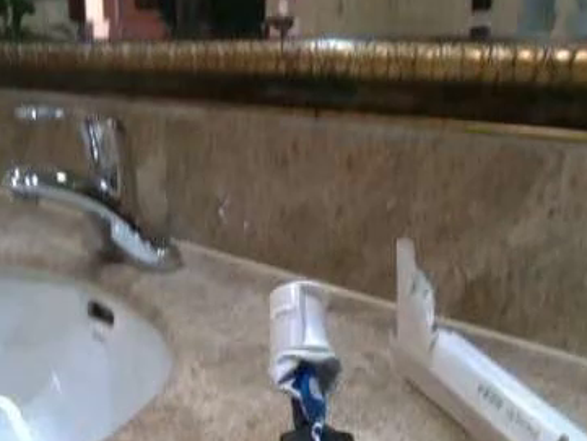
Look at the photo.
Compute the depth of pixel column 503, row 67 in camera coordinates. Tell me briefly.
Depth: 407 millimeters.

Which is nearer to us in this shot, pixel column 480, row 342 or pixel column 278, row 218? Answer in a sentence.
That would be pixel column 480, row 342.

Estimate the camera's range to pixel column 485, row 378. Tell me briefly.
Roughly 297 millimeters.

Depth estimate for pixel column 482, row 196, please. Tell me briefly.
Around 436 millimeters.

